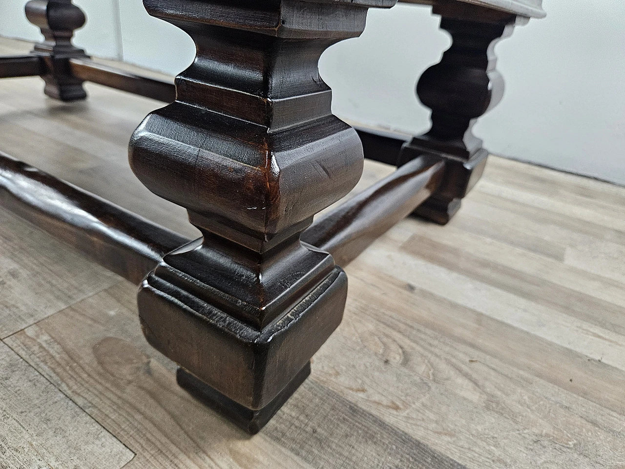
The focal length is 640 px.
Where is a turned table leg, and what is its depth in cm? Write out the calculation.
Location: (460, 102)
Opposite edges: (437, 222), (477, 6)
Apparent span = sqrt((477 - 437)^2 + (222 - 6)^2) = 220 px
True span: about 34.4 cm
Distance from the camera = focal length * true span / apparent span = 640 * 34.4 / 220 = 100.1 cm
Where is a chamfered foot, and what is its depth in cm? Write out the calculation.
Location: (237, 409)
Opposite edges: (180, 386), (285, 401)
Apparent span = sqrt((285 - 180)^2 + (401 - 386)^2) = 106 px
True span: about 10.5 cm
Distance from the camera = focal length * true span / apparent span = 640 * 10.5 / 106 = 63.4 cm
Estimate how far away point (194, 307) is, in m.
0.58
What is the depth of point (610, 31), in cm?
133.5
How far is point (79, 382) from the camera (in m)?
0.65
